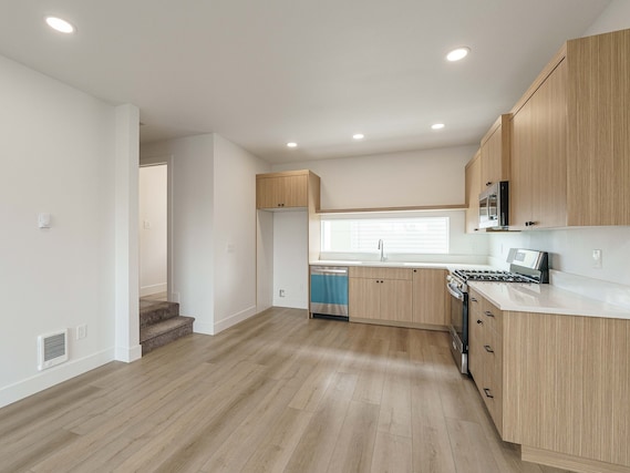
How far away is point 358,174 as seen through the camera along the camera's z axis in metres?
5.06

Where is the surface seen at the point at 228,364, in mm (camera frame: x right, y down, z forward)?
(-875, 1291, 2906)

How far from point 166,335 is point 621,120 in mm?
4241

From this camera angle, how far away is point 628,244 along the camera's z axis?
1710mm

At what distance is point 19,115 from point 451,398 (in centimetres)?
411

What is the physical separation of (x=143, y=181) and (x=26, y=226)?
3.44 meters

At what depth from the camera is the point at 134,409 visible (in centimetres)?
212

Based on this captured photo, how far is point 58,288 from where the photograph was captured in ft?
8.11

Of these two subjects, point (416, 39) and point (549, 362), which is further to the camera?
point (416, 39)

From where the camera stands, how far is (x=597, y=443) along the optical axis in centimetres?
162

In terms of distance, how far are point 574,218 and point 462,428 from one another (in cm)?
149

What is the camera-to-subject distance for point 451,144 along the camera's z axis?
4.51m

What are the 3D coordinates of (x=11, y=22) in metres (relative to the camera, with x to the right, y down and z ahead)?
(-1.93, -1.36, 1.76)

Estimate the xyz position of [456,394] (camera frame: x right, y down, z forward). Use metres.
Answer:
(1.15, 1.29, 2.45)

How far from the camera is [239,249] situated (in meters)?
4.42

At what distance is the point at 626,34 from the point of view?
159 cm

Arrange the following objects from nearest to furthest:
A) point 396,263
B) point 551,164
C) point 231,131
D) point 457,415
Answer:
point 551,164 → point 457,415 → point 231,131 → point 396,263

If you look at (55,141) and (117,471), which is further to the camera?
(55,141)

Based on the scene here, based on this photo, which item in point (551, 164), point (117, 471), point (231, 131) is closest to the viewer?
point (117, 471)

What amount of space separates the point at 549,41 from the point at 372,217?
124 inches

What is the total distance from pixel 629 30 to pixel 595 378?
181 centimetres

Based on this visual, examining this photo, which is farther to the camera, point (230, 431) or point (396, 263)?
point (396, 263)

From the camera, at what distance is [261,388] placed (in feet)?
8.13
